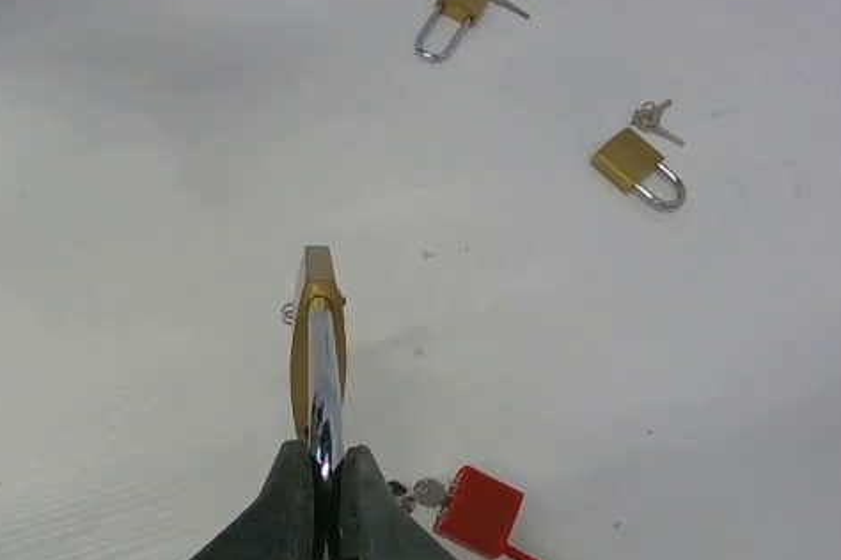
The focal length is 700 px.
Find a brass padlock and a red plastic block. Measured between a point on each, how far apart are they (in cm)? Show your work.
Brass padlock: pixel (625, 160), depth ≈ 42.6 cm
Red plastic block: pixel (479, 518), depth ≈ 31.4 cm
Gap across the image ≈ 22.8 cm
Depth gap = 42.6 - 31.4 = 11.2 cm
Total distance = sqrt(gap across the image^2 + depth gap^2) = sqrt(22.8^2 + 11.2^2) = 25.4 cm
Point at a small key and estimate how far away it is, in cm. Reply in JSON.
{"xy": [650, 116], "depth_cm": 45.5}
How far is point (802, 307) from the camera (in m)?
0.407
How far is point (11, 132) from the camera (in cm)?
39.2
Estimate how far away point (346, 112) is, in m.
0.427
